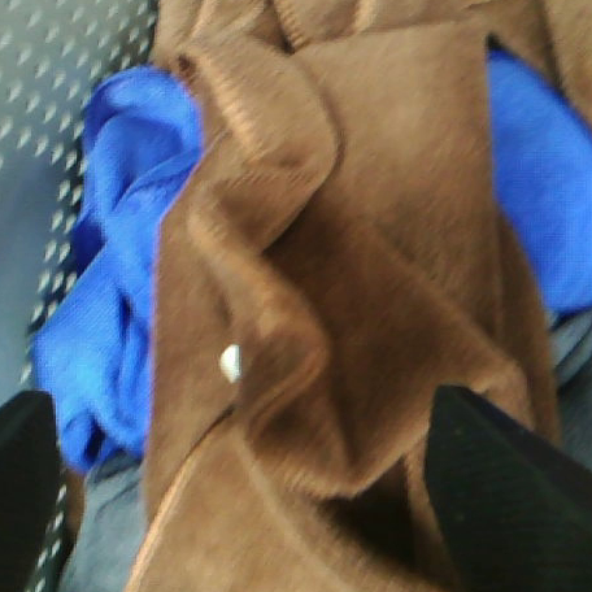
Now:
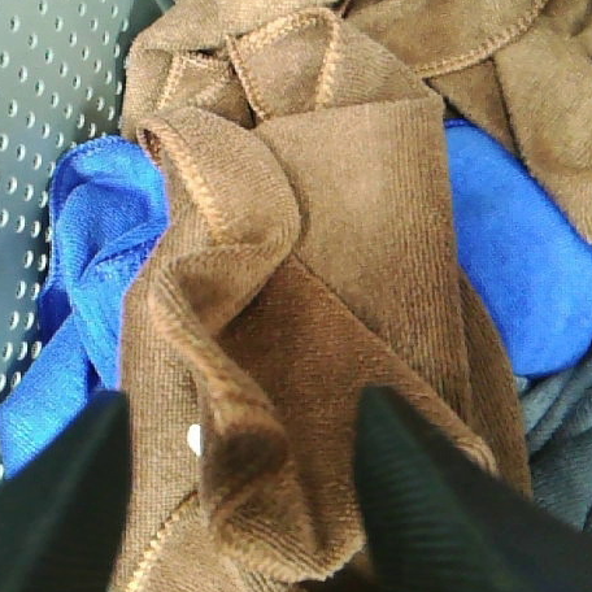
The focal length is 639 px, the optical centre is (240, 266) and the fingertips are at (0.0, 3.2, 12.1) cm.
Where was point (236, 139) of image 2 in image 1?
[274, 65]
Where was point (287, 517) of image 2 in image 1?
[321, 432]
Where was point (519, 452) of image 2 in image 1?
[547, 384]
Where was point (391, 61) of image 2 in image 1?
out of view
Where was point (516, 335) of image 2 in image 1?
[549, 268]
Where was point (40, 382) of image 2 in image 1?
[76, 310]
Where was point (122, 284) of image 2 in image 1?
[156, 215]
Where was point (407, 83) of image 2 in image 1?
[449, 8]
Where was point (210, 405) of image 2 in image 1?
[253, 314]
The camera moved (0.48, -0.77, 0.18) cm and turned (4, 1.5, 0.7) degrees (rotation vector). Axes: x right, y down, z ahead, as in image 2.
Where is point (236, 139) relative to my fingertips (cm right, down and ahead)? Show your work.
Match in image 1: (274, 65)
Lens distortion: small
With the camera's turn undone = (274, 65) rotated by (-4, -1.5, -0.7) degrees = (255, 113)
Disparity in y = 113 − 139 = -26 px
Pixels from centre = 113 − 266 = -153 px
Depth = (focal length × move down − pixels from centre × move ahead) / disparity = (639 × (-0.77) − (-153) × 0.18) / (-26) = (-492.03 − (-27.54)) / (-26) = -464.49 / (-26) = 17.9 cm
Right of the camera = (x − centre x) × depth / focal length = (236 − 240) × 17.9 / 639 = -0.1 cm
Down from the camera = (y − centre y) × depth / focal length = (139 − 266) × 17.9 / 639 = -3.6 cm
From the fingertips = (right, down, depth) − fingertips = (-0.1, -3.6, 17.9) − (0.0, 3.2, 12.1) = (-0.1, -6.8, 5.8) cm
Between the fingers? no
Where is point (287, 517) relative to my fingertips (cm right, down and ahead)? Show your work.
Match in image 1: (321, 432)
Lens distortion: small
With the camera's turn undone = (321, 432) rotated by (-4, -1.5, -0.7) degrees = (308, 479)
Disparity in y = 479 − 517 = -38 px
Pixels from centre = 479 − 266 = 213 px
Depth = (focal length × move down − pixels from centre × move ahead) / disparity = (639 × (-0.77) − 213 × 0.18) / (-38) = (-492.03 − 38.34) / (-38) = -530.37 / (-38) = 14.0 cm
Right of the camera = (x − centre x) × depth / focal length = (287 − 240) × 14.0 / 639 = 1.0 cm
Down from the camera = (y − centre y) × depth / focal length = (517 − 266) × 14.0 / 639 = 5.5 cm
From the fingertips = (right, down, depth) − fingertips = (1.0, 5.5, 14.0) − (0.0, 3.2, 12.1) = (1.0, 2.3, 1.9) cm
Between the fingers? no
